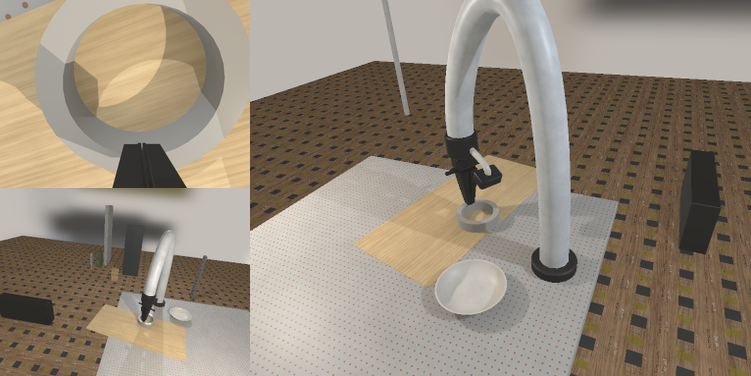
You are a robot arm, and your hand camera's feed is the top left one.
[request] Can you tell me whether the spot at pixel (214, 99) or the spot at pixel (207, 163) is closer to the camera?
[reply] The spot at pixel (214, 99) sits closer.
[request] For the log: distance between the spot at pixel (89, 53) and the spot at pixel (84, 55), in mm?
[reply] Around 3 mm.
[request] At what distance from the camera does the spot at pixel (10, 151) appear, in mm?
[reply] The camera is 145 mm from the spot at pixel (10, 151).
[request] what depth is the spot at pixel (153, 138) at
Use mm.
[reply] It's about 130 mm away.
